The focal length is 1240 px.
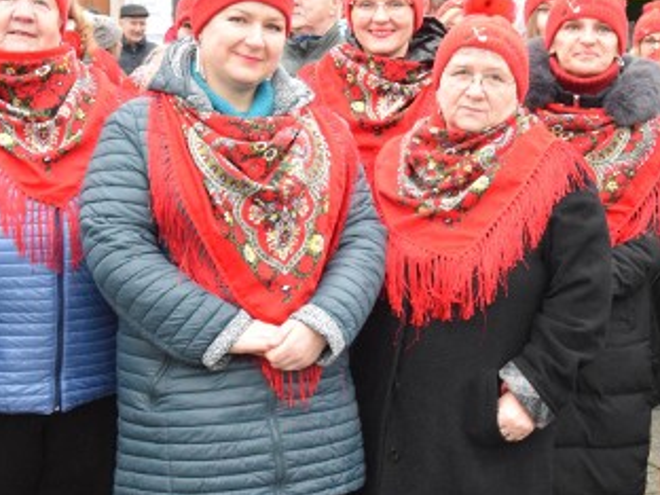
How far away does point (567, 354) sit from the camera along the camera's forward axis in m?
3.04

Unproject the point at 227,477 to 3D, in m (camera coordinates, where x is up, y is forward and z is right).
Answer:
(-0.54, 2.93, -0.24)

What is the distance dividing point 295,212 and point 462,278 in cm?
45

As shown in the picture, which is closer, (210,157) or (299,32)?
(210,157)

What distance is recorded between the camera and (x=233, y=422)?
295 cm

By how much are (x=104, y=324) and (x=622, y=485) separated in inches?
63.9

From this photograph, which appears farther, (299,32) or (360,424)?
(299,32)

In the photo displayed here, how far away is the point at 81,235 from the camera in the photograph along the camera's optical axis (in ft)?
9.96

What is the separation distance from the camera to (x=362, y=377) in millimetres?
3365

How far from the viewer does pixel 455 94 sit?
3184 mm

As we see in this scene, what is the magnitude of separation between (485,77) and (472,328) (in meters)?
0.65

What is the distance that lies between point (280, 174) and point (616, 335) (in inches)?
49.3

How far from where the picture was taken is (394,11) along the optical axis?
417cm

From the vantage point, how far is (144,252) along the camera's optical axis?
2.94 metres

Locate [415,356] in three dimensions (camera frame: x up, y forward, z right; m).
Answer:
(-0.28, 3.17, 0.22)

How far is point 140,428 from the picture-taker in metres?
2.99

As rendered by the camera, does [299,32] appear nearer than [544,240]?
No

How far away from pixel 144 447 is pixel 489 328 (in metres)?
0.89

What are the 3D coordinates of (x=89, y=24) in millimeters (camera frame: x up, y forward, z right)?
(777, 4408, -832)

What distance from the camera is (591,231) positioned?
312cm

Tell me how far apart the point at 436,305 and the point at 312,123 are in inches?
22.1
